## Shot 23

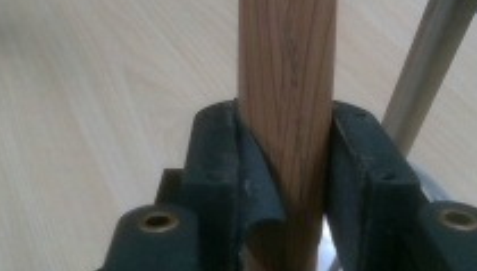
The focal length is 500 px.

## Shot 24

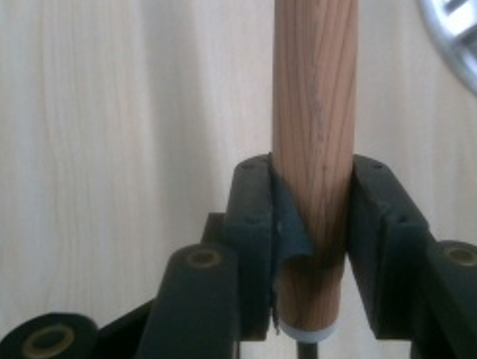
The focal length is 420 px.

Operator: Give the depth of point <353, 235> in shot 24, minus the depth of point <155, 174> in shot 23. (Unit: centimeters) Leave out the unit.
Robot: -24.1
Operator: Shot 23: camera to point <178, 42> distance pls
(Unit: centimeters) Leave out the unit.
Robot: 42.9
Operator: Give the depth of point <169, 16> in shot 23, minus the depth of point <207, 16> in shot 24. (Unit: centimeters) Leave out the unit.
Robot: 26.8
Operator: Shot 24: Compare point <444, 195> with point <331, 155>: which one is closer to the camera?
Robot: point <331, 155>
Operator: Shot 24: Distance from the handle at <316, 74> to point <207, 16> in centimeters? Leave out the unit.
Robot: 11.5
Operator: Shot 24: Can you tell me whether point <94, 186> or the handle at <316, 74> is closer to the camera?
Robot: handle at <316, 74>
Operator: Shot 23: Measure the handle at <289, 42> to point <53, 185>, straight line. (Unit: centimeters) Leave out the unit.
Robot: 27.1
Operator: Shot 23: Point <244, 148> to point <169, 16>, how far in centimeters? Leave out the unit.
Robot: 38.1
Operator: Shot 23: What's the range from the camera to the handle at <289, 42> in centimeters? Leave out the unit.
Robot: 8.7
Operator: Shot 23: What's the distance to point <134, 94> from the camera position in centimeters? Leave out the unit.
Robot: 38.2
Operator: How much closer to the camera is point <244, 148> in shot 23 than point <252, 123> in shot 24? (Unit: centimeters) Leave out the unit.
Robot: 9.1
